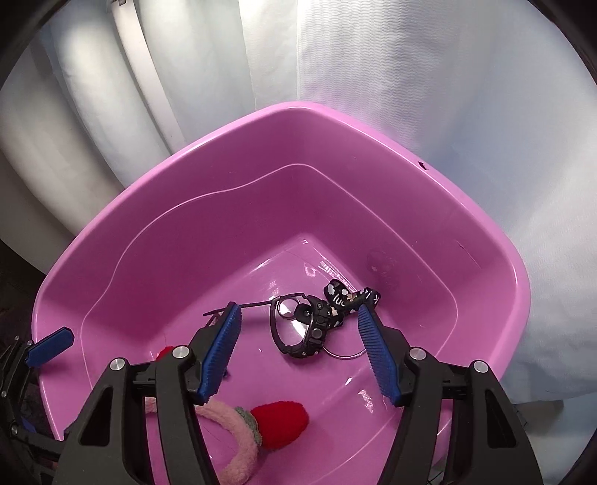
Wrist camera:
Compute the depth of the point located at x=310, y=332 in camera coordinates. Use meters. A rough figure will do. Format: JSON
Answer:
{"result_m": 0.22}
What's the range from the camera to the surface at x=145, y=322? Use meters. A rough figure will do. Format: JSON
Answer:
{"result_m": 0.23}
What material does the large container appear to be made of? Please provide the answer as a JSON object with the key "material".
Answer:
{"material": "plastic"}
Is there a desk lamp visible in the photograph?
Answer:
No, there is not.
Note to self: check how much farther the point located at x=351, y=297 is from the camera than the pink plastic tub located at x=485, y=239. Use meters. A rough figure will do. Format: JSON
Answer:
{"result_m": 0.14}
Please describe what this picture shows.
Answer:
A robotic gripper with blue-tipped fingers is positioned over a pink tub that holds several small accessories, including a fuzzy pink band with a red decoration and a cluster of black items, with pale fabric hanging behind it.
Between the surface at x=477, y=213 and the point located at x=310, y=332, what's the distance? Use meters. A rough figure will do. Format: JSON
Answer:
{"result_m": 0.18}
